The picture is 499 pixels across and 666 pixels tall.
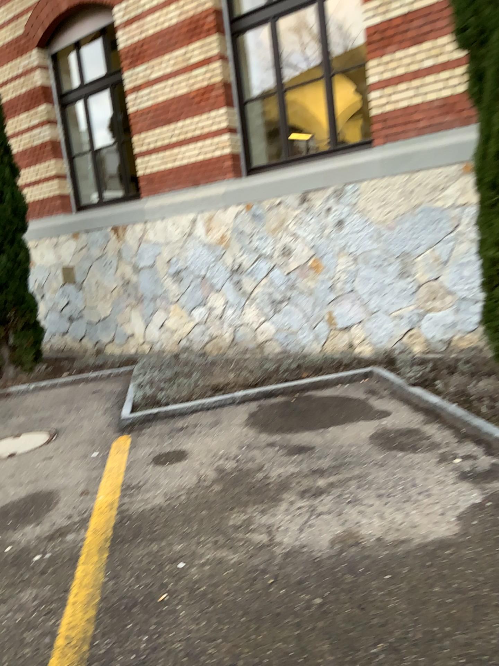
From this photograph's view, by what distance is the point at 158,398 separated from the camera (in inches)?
194

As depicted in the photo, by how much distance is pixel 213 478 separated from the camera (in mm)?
3381

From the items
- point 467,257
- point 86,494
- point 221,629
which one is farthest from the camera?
point 467,257

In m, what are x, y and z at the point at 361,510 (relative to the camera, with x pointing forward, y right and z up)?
(2.71, 0.56, -0.91)

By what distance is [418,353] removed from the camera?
185 inches

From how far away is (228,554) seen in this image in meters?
2.53

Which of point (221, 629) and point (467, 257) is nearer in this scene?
point (221, 629)

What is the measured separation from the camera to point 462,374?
3877mm

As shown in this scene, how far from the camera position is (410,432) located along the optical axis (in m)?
3.59

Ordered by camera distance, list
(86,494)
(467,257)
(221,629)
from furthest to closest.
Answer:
(467,257) > (86,494) > (221,629)

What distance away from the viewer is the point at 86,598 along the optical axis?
235 cm

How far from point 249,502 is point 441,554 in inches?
42.2

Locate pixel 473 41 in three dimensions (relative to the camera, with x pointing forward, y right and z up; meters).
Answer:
(3.17, 1.29, 1.64)

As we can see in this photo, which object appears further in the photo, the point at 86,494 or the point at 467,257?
the point at 467,257

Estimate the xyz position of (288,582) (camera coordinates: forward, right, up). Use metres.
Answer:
(2.25, 0.16, -1.05)

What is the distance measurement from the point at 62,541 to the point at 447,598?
6.37 feet

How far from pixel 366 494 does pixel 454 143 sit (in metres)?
3.47

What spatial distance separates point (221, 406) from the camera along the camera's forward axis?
15.7 ft

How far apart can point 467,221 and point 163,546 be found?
359cm

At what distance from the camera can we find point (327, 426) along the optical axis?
3.95m

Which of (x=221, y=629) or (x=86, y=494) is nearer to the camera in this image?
(x=221, y=629)

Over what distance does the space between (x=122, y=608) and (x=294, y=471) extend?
4.43ft

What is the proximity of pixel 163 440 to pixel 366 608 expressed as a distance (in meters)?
2.45
